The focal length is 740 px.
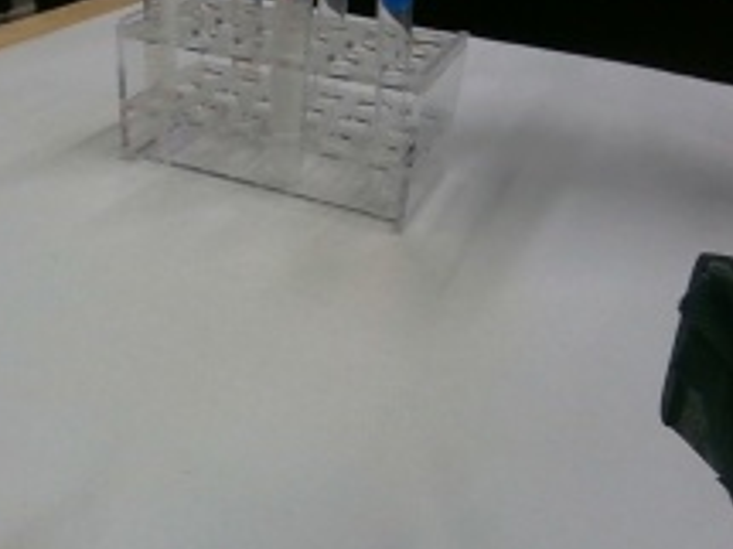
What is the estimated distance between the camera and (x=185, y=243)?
1.036ft

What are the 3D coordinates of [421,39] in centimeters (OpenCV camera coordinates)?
(2.5, -11.5, 36.7)

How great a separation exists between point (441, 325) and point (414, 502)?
0.09 m

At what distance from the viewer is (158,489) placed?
0.680ft

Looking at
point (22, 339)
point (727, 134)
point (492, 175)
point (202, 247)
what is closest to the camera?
point (22, 339)

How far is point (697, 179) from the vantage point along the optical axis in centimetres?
42.9

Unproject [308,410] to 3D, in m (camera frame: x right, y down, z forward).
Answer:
(-0.020, 0.044, 0.243)

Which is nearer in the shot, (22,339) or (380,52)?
(22,339)

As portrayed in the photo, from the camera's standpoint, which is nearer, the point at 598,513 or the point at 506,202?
the point at 598,513

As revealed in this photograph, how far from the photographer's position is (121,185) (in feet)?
1.16

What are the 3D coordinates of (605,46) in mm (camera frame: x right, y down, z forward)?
(293, -289, 987)

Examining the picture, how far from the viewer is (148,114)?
0.36m

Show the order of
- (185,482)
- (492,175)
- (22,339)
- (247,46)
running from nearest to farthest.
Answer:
(185,482) → (22,339) → (247,46) → (492,175)

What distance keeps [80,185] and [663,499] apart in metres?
0.28

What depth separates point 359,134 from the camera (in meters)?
0.34

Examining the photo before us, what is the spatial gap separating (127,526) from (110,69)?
0.37m

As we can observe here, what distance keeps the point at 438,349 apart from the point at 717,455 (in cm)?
19.3

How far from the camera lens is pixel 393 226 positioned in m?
0.35

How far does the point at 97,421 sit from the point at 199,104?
18.2 cm

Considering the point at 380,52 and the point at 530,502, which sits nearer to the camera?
the point at 530,502

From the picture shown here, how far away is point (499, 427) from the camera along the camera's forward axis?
0.25m

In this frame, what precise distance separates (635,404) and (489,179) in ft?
0.54

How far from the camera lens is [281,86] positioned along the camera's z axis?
335mm
